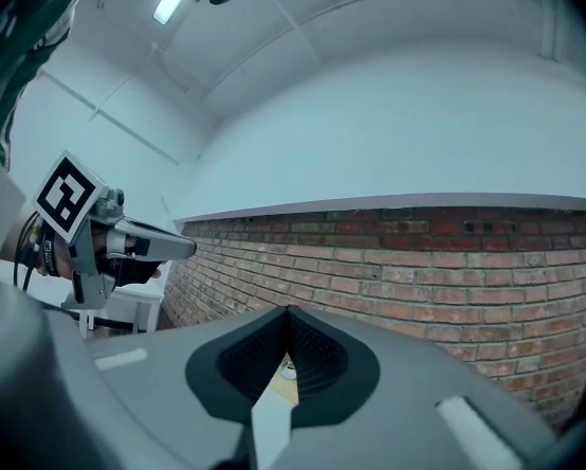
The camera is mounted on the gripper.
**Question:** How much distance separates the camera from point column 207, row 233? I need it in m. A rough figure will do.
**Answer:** Around 1.26 m.

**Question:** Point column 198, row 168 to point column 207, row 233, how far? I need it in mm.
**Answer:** That's roughly 1007 mm.

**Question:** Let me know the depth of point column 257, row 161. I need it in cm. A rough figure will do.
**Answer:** Around 95 cm.

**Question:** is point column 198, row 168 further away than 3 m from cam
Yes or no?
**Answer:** No.

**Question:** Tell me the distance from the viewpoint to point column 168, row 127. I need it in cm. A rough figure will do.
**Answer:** It's roughly 150 cm from the lens.

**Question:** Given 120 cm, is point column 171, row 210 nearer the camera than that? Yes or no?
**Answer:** No.

